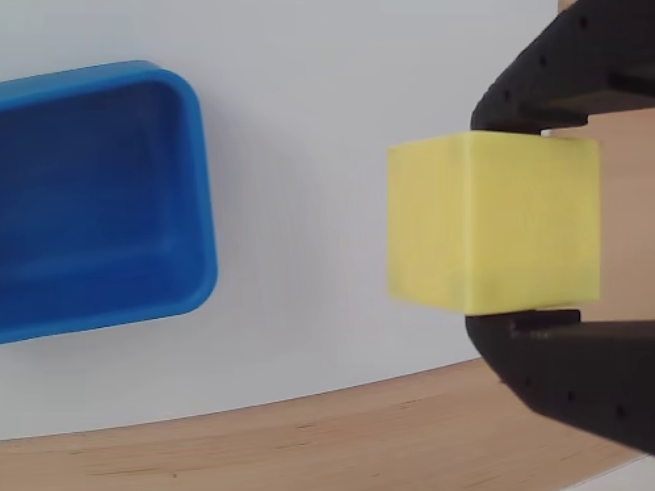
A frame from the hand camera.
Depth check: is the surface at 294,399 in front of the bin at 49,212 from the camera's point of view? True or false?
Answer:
false
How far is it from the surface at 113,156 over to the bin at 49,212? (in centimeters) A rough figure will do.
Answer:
4
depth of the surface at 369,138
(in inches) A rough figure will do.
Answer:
10
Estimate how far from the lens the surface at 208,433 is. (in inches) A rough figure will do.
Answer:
10
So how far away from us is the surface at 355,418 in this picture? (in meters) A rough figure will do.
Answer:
0.28
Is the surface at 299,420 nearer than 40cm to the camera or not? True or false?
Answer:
true
